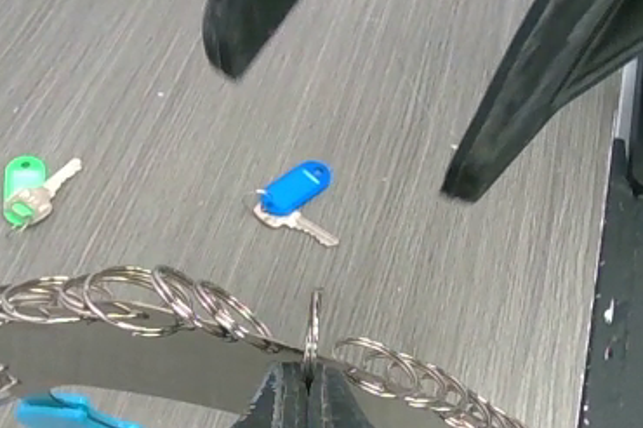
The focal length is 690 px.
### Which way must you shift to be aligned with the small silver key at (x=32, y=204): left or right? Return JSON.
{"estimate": "left"}

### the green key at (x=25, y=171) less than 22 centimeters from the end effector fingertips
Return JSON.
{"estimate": false}

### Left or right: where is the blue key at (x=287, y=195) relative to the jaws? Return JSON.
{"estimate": "left"}

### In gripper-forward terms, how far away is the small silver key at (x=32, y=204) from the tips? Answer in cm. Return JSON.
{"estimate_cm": 20.8}

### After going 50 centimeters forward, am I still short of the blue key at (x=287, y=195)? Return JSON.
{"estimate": false}

